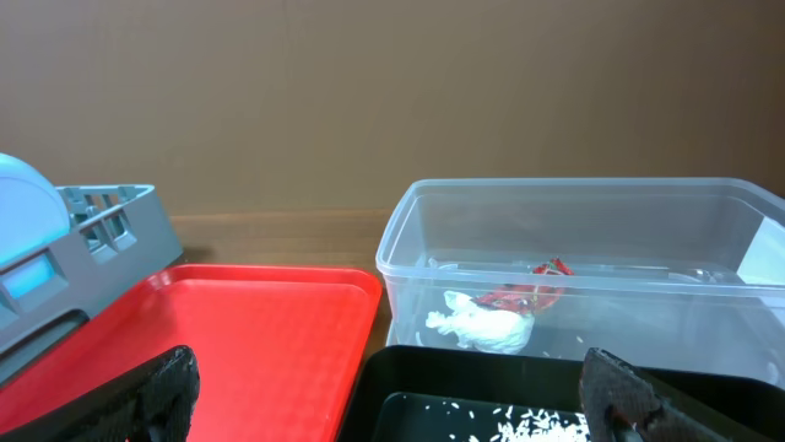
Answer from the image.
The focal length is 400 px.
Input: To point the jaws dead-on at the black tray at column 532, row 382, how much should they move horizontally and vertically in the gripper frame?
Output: Right: 0.102 m, down: 0.152 m.
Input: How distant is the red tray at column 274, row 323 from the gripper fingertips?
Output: 0.336 m.
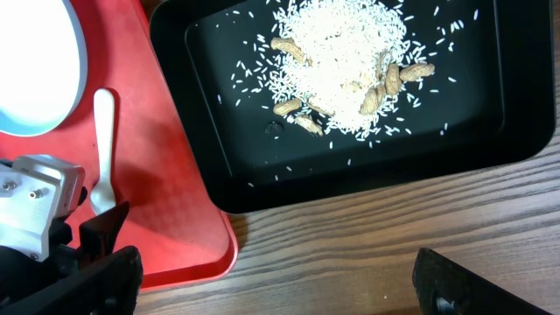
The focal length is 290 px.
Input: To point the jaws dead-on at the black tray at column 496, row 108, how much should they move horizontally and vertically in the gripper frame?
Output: Right: 0.178 m, up: 0.011 m.
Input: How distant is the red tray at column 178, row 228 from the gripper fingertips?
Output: 0.260 m.
